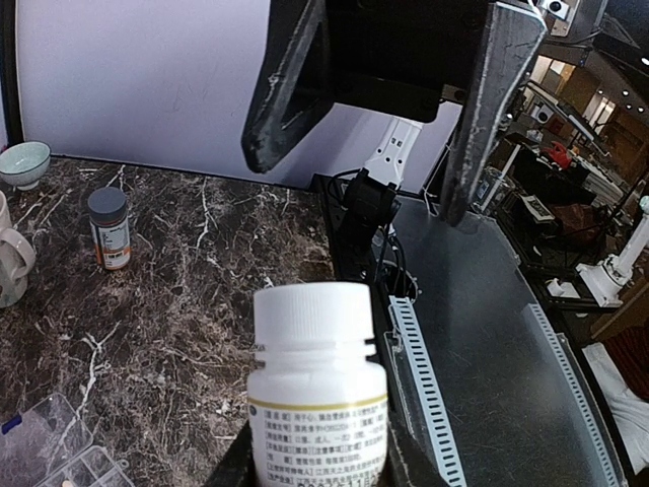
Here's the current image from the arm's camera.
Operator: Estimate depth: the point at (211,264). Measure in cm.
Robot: 50.3 cm
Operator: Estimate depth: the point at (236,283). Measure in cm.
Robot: 49.3 cm
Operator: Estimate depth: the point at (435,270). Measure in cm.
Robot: 65.2 cm
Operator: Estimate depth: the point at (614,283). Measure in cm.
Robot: 72.7 cm
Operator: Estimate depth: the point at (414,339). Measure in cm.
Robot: 50.8 cm
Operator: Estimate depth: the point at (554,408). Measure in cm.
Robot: 47.3 cm
